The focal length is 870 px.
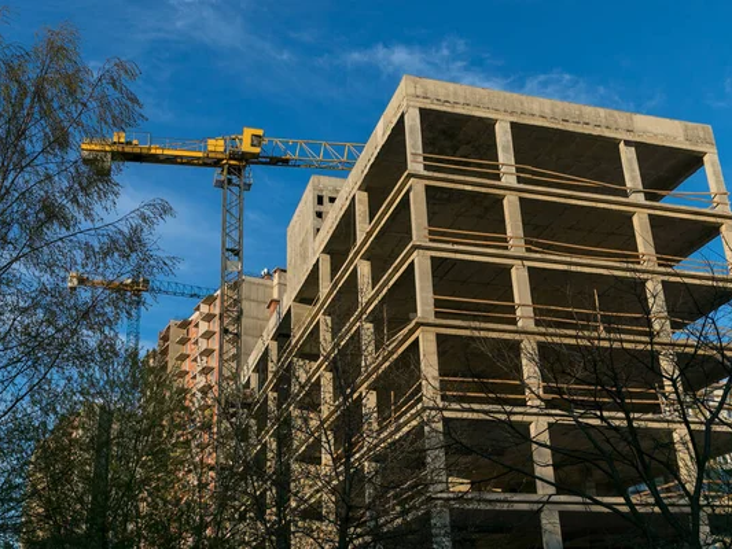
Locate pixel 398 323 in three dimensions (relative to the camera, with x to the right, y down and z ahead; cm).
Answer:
(142, 210, 3743)

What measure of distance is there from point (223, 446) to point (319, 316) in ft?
65.0

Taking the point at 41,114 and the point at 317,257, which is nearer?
the point at 41,114

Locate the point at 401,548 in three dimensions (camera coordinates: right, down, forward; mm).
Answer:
(758, 5815, 18479)

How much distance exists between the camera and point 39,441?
13.4 m

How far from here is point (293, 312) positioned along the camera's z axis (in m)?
43.8

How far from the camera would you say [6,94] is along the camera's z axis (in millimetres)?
13031

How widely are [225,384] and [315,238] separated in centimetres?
2016

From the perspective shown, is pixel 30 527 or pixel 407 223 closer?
pixel 30 527

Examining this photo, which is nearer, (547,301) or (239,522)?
(239,522)

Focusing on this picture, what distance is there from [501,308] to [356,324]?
513 inches

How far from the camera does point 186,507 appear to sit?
17.9 metres

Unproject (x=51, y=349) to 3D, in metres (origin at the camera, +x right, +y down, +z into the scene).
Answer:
(-4.43, 1.05, 12.20)

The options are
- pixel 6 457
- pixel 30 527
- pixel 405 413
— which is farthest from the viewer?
pixel 405 413

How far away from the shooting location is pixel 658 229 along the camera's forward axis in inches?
1403

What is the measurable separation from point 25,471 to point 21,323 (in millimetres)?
2359

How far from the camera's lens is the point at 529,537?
3257 cm

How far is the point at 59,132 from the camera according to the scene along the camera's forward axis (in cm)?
1318

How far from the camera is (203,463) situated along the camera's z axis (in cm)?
1899

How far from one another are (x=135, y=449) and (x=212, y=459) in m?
3.08

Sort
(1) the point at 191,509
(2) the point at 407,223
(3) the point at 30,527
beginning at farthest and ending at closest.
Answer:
(2) the point at 407,223 > (1) the point at 191,509 > (3) the point at 30,527

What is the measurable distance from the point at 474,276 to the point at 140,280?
2001 centimetres

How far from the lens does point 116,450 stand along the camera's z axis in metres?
17.9
